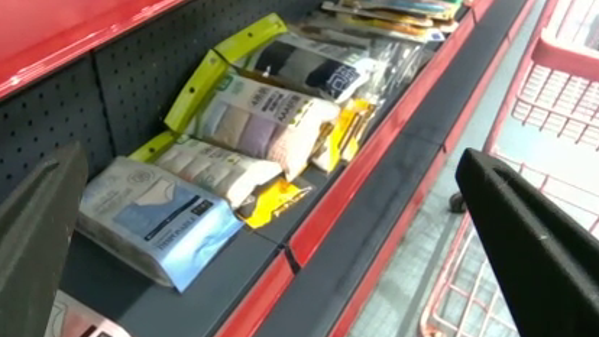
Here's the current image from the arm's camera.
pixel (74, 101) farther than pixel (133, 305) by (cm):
9.2
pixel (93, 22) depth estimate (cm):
16.6
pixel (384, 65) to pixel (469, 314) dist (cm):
63.7
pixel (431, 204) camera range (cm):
131.1
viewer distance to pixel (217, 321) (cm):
48.1
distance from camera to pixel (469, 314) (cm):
107.9
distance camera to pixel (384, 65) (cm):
73.7
